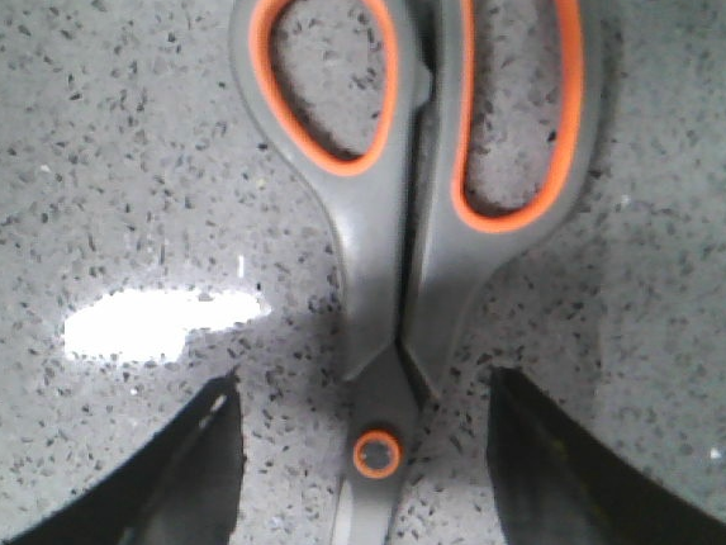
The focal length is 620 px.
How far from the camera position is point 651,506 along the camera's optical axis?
0.237 ft

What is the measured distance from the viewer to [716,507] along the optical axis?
14.8 centimetres

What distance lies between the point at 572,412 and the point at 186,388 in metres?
0.090

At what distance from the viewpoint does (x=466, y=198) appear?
0.447 ft

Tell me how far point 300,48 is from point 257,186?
32mm

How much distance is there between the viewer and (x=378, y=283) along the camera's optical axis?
0.442 ft

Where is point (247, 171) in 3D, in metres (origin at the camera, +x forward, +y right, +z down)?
(0.141, -0.026, -0.023)

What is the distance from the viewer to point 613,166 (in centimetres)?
13.9

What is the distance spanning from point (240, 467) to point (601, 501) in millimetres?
64

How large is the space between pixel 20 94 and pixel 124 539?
113 mm

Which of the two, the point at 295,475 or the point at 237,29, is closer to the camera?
the point at 237,29

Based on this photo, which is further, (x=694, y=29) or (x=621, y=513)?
(x=694, y=29)

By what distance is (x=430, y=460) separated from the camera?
5.85 inches

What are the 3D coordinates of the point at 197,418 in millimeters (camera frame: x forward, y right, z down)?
(97, -26, 23)

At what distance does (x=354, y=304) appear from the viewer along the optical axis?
136 millimetres

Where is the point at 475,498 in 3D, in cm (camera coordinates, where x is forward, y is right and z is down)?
(14.9, 2.7, 5.3)

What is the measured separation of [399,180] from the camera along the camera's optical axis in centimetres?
13.1

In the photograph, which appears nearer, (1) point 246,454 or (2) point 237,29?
(2) point 237,29

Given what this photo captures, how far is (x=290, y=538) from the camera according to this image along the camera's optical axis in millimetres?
152

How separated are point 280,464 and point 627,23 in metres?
0.127

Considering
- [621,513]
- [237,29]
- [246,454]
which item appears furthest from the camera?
[246,454]

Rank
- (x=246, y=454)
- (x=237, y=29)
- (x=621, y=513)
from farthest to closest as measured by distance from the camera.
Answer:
1. (x=246, y=454)
2. (x=237, y=29)
3. (x=621, y=513)

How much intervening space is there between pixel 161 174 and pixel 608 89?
102 millimetres
